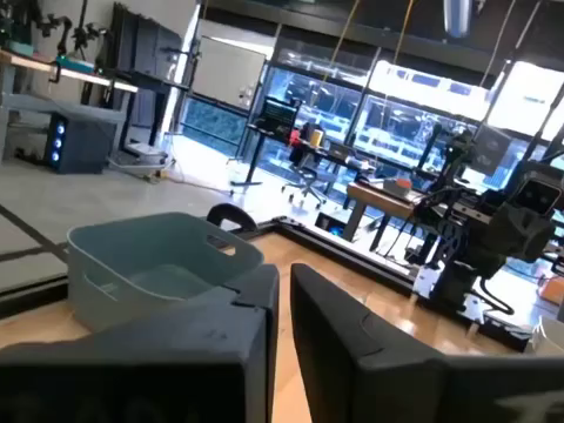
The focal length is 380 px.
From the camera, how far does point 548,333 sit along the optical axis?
63.1 centimetres

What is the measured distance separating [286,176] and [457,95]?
6.611 feet

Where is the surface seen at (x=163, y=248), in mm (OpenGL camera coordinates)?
(-158, -50, -496)

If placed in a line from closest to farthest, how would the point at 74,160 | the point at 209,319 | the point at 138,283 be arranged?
1. the point at 209,319
2. the point at 138,283
3. the point at 74,160

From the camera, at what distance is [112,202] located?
2.99 m

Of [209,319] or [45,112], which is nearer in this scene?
[209,319]

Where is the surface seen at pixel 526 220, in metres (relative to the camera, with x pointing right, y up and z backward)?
(0.332, -0.012, -0.545)

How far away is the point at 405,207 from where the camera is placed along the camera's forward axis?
198.7cm

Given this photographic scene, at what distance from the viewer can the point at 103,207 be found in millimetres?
2829

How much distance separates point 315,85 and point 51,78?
2.77 meters

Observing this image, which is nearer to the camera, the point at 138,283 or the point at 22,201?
the point at 138,283

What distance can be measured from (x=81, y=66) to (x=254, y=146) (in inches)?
84.66

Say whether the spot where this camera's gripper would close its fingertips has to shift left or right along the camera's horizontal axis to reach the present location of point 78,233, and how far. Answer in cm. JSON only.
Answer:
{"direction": "left", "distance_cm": 20.3}

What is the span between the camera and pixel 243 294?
8.3cm

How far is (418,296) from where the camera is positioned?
725 millimetres

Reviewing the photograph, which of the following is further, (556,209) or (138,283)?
(556,209)

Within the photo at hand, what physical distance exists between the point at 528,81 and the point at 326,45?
205.3 cm

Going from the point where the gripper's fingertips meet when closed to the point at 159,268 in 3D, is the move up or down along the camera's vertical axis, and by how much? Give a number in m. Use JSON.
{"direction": "down", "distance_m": 0.056}

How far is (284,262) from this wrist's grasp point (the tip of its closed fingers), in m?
0.58

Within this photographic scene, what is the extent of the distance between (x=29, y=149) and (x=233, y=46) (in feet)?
8.61

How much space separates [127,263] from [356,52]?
443.3cm

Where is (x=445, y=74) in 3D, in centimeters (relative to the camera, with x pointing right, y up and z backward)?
(170.6, 143.4, -415.0)

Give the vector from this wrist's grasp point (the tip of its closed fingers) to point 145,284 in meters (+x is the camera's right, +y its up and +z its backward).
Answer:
(-0.168, -0.070, -0.342)

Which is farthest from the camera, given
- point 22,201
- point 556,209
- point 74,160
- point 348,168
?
point 348,168

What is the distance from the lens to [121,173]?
3.80 m

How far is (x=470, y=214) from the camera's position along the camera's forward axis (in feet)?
1.94

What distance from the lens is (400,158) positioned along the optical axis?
4.26 meters
